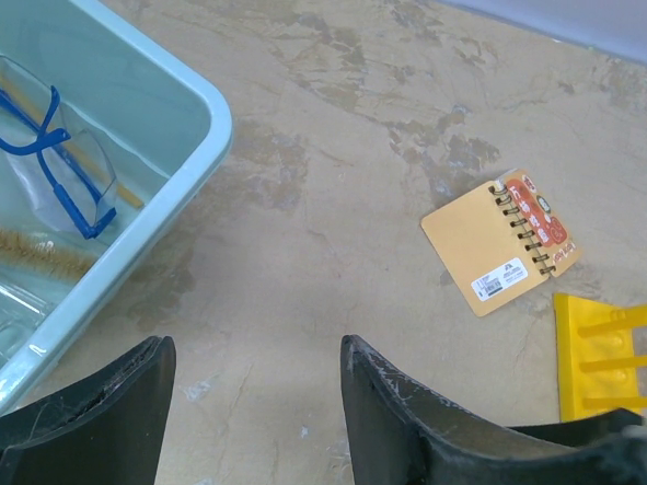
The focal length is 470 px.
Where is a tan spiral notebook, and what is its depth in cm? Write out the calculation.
Pixel: (497, 232)
Endpoints: (473, 189), (529, 289)
Size in pixels = sqrt((529 - 473)^2 + (289 - 189)^2) = 115 px
Actual size: about 10.4 cm
Depth = focal length * actual size / size in pixels = 470 * 10.4 / 115 = 42.5 cm
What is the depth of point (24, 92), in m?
0.356
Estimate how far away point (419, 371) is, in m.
0.397
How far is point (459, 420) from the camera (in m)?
0.081
